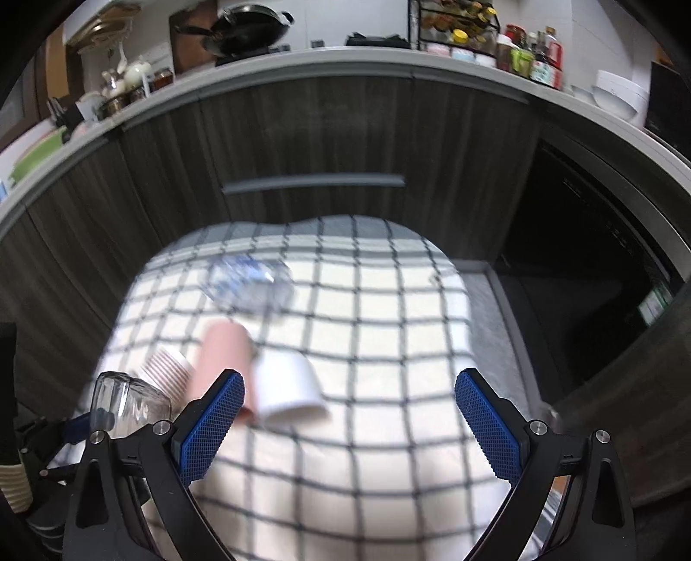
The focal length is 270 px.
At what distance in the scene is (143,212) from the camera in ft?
2.535

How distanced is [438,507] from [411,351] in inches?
7.40

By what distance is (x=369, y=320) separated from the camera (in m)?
0.346

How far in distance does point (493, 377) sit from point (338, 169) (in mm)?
813

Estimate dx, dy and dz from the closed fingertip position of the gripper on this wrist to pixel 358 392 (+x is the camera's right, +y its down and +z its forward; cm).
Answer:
(1.0, 6.9, 15.3)

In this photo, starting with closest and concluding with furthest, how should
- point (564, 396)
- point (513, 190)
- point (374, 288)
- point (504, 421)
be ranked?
point (504, 421), point (374, 288), point (564, 396), point (513, 190)

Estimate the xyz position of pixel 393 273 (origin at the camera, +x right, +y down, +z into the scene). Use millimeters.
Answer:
(68, -37, 399)

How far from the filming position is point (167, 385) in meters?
0.234

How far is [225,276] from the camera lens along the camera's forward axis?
12.45 inches

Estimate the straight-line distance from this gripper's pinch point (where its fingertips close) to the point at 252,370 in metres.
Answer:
0.166

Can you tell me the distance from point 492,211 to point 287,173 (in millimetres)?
689

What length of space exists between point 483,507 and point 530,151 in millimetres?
883

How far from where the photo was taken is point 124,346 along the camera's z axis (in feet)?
1.023

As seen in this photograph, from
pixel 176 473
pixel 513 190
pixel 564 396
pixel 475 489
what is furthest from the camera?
pixel 513 190

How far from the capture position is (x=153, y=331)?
1.088 ft

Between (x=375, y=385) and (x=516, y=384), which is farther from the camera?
(x=516, y=384)

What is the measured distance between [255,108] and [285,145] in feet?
0.487

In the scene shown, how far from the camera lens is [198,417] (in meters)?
0.072

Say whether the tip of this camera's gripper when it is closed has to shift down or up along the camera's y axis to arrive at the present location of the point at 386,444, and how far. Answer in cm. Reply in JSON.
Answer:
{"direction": "down", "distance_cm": 11.4}

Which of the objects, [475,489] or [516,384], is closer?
[475,489]

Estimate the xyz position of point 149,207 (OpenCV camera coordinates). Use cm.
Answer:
(-77.0, -35.0, 77.3)

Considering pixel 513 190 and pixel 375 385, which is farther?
pixel 513 190

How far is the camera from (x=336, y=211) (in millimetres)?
836

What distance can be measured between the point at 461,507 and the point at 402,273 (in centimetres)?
32.7

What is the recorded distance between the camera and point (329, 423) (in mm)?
260

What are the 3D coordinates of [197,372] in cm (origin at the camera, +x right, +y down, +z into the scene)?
(-15.4, 7.5, 23.2)

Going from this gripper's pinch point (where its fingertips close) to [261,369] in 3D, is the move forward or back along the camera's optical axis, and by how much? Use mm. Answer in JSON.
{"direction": "forward", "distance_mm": 115}
